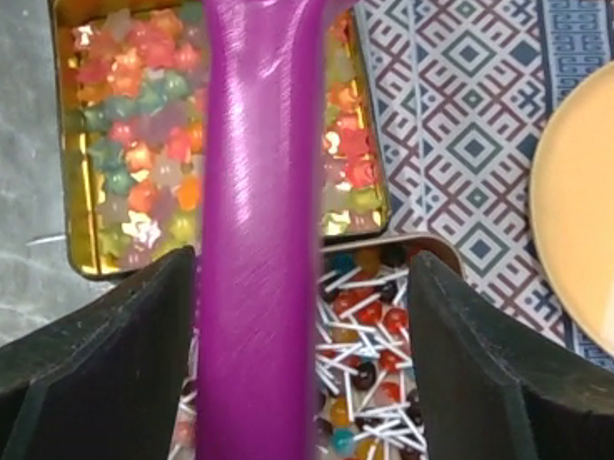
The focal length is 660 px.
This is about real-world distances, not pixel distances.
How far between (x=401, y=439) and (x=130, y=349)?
28.7 cm

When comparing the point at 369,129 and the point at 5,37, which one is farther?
the point at 5,37

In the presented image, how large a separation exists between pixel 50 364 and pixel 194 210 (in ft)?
0.999

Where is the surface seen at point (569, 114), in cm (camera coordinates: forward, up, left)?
(39.3, 7.1, -16.1)

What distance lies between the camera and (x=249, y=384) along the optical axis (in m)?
0.116

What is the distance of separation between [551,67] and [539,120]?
3.7 cm

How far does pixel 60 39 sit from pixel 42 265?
5.25 inches

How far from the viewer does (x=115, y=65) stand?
1.308 ft

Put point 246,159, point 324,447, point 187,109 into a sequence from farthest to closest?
point 187,109
point 324,447
point 246,159

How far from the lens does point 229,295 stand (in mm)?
118

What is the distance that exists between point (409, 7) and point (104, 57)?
194 mm

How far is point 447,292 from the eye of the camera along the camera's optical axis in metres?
0.115

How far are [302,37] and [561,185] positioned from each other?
12.08 inches

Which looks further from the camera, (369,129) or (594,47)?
(594,47)

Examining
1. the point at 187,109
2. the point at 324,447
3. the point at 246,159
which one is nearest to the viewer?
the point at 246,159

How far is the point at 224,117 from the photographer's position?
12.3 cm

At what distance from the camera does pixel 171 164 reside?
0.389m

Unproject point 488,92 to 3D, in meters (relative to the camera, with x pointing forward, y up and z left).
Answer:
(0.402, 0.086, -0.113)

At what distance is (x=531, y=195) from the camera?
1.254ft

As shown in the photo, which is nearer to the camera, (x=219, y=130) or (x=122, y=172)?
(x=219, y=130)

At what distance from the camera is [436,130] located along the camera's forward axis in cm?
40.0

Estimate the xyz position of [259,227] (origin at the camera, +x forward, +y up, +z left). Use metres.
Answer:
(0.120, 0.001, 0.009)

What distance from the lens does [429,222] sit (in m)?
0.393
